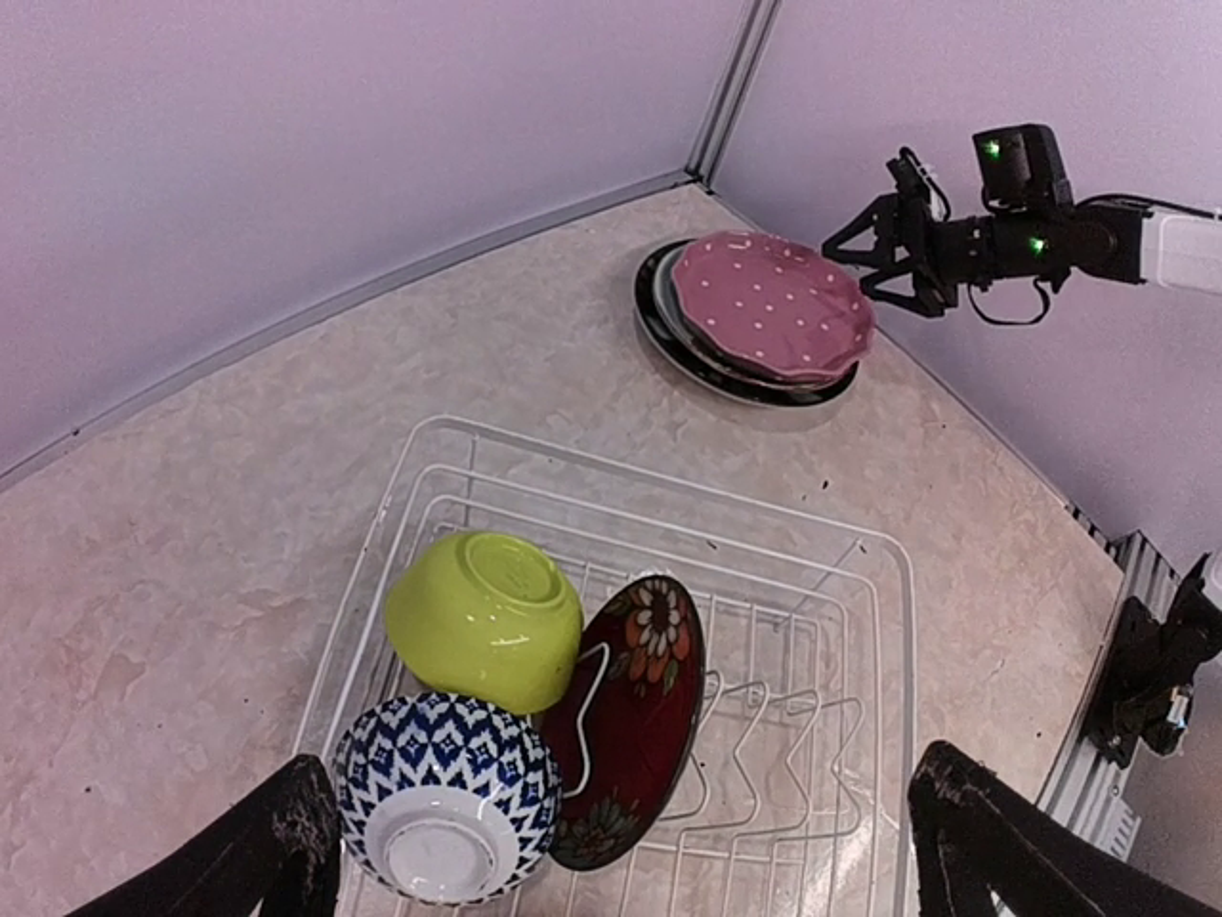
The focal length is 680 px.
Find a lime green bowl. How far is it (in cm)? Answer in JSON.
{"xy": [485, 612], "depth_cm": 31.3}
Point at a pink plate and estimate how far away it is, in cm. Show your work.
Position in the image: (760, 297)
Edge pixels: (681, 258), (865, 350)
Size in pixels = sqrt((865 - 681)^2 + (350 - 258)^2) = 206 px
Physical size: about 18.8 cm
Distance = focal length * physical size / size in pixels = 680 * 18.8 / 206 = 62.1 cm
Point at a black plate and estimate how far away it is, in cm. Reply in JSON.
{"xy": [701, 367], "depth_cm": 54.6}
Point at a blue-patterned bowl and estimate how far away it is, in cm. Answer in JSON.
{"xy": [447, 782], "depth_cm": 25.6}
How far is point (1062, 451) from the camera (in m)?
0.681
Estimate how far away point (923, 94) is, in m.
0.604
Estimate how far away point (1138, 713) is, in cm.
46.8
